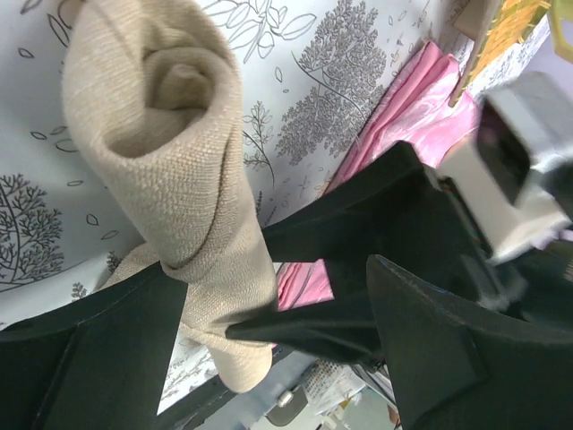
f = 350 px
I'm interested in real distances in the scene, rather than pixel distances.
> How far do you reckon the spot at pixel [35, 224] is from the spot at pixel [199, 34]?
~0.078 m
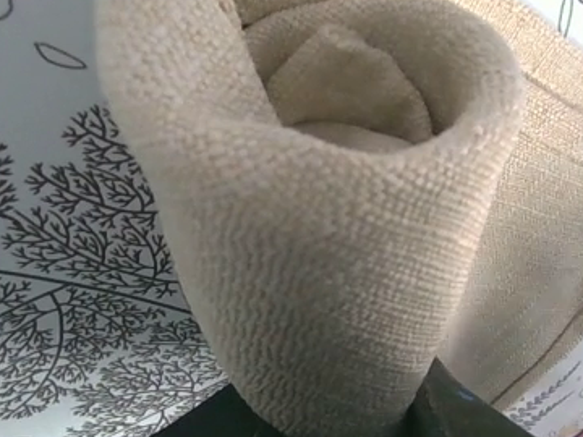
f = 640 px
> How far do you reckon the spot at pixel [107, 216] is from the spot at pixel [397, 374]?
~0.054 m
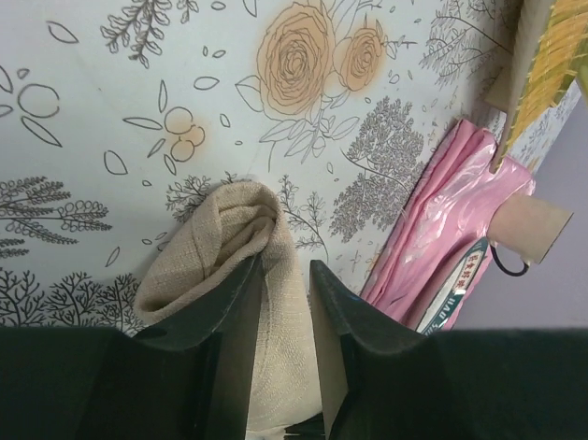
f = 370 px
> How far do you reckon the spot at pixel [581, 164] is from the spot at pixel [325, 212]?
~0.713 m
